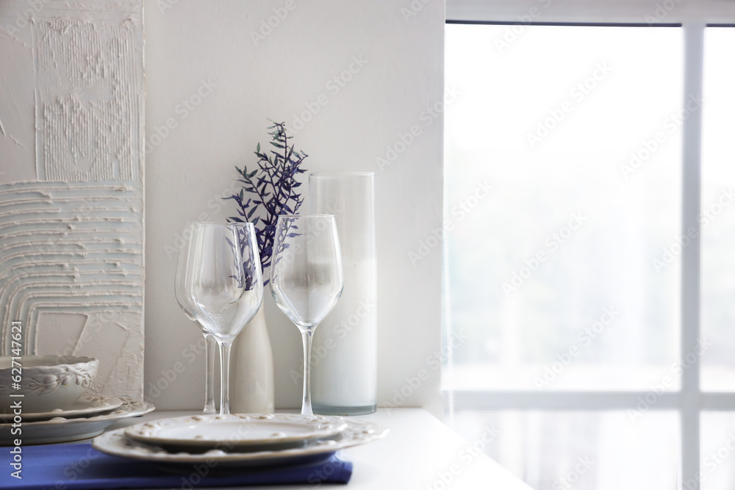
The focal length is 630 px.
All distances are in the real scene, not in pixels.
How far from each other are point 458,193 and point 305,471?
929 mm

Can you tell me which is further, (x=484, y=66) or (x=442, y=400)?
(x=484, y=66)

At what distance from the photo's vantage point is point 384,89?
101 centimetres

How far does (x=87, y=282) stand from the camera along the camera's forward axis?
95 centimetres

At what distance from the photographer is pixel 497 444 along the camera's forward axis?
1309 mm

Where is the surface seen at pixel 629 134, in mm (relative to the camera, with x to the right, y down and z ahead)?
(571, -242, 1373)

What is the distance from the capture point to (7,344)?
0.93m

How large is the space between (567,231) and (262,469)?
1.01 m

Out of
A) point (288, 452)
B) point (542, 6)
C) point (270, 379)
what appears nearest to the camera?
point (288, 452)

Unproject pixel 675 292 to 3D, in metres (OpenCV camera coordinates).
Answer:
(0.64, 0.10, 1.31)

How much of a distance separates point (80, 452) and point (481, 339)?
3.03 ft

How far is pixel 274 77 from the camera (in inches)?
39.6

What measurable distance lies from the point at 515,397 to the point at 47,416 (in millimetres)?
876

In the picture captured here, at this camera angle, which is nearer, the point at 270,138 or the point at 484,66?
the point at 270,138

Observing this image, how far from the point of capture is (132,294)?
952mm

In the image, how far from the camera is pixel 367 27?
3.32ft

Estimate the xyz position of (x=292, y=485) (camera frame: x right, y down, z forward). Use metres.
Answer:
(-0.07, 0.22, 0.58)

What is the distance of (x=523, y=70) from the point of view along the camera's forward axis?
53.7 inches

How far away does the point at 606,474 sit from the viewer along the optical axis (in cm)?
130

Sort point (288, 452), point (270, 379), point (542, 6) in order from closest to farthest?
point (288, 452), point (270, 379), point (542, 6)

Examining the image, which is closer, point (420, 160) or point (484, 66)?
point (420, 160)

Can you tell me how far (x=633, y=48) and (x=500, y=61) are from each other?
0.27 m

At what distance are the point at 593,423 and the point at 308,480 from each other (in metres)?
0.88
